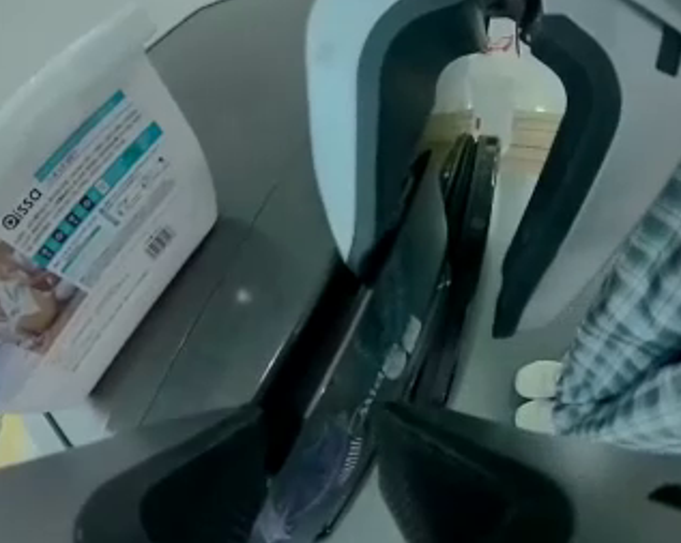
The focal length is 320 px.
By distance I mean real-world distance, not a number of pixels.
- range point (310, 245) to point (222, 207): 5.9 cm
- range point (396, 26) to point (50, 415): 21.6 cm
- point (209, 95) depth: 23.3 cm
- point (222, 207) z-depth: 15.8 cm
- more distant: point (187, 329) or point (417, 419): point (187, 329)
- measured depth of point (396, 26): 6.9 cm
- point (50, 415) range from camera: 12.1 cm
